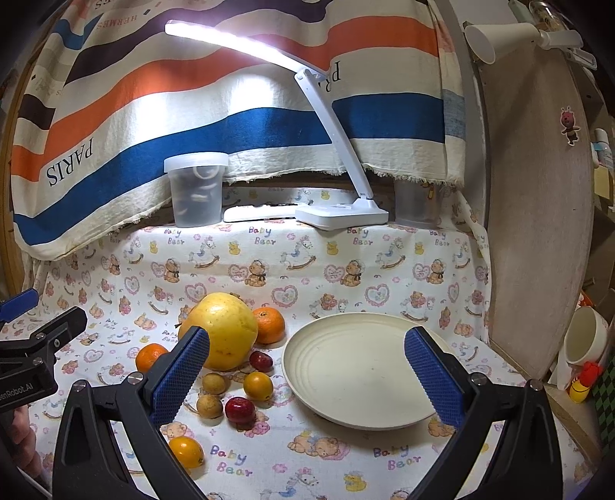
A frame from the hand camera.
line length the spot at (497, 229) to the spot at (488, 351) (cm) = 19.0
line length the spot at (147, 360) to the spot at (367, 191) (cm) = 36.7
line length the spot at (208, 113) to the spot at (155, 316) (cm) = 34.9
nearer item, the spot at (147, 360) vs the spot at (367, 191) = spot at (147, 360)
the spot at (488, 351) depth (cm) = 25.5
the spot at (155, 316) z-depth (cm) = 31.4
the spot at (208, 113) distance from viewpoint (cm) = 32.2
